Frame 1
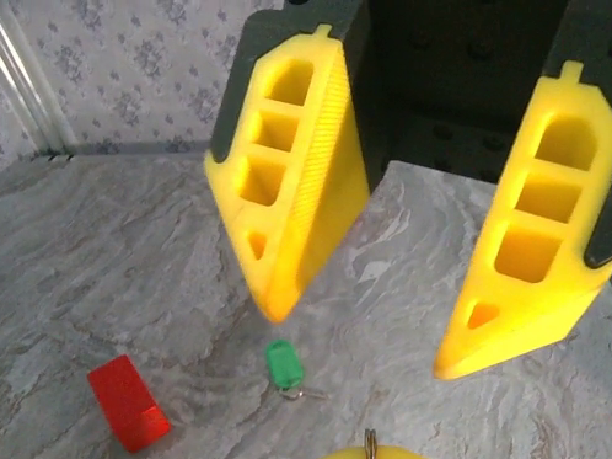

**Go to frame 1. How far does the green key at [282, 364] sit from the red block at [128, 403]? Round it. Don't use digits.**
eleven centimetres

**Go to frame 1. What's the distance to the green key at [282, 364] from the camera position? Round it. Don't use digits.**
thirty-six centimetres

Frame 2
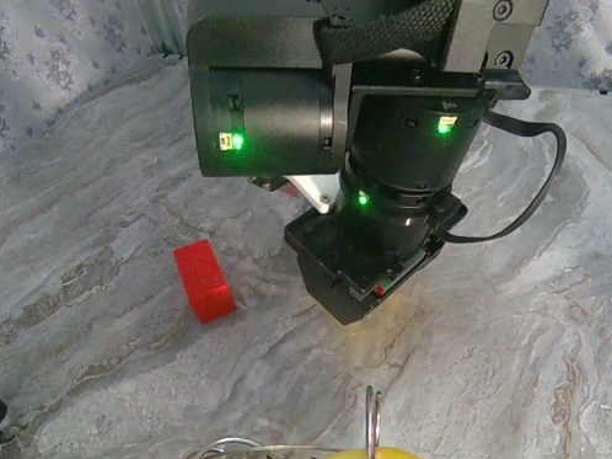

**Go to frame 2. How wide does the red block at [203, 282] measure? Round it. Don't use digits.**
three centimetres

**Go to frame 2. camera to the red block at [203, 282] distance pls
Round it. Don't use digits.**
thirty-six centimetres

